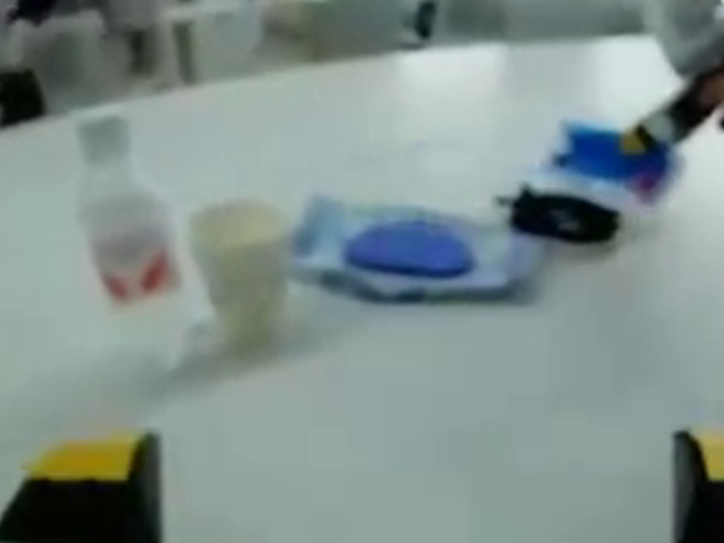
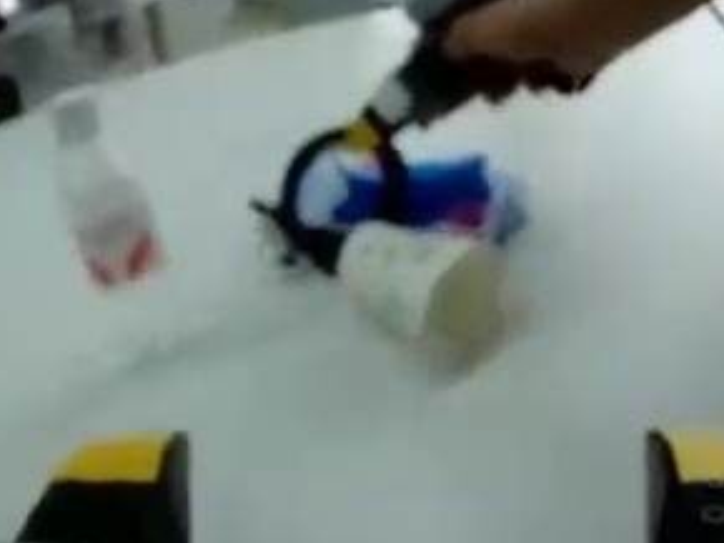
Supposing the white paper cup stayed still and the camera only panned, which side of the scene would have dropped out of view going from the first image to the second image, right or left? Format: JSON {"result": "right"}
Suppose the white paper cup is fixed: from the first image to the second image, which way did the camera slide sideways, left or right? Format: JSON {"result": "left"}
